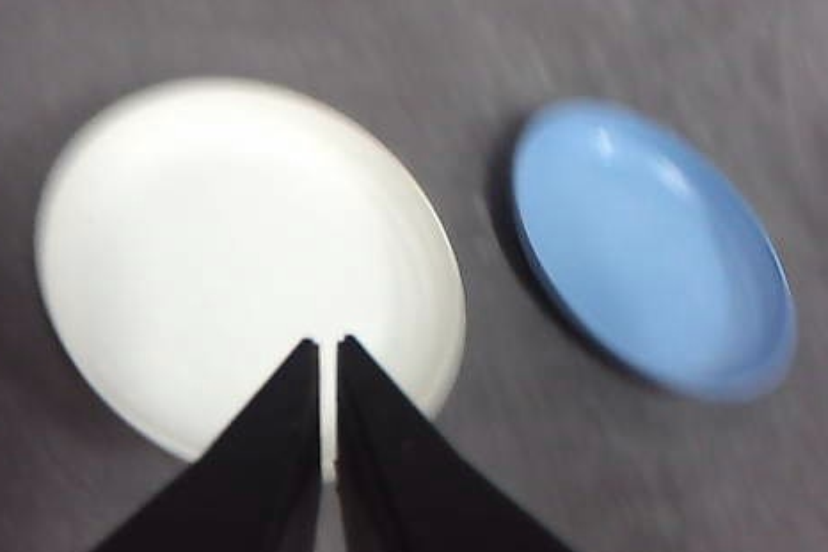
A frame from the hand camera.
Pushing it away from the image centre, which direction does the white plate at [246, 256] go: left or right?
left

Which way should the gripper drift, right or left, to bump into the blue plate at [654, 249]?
right

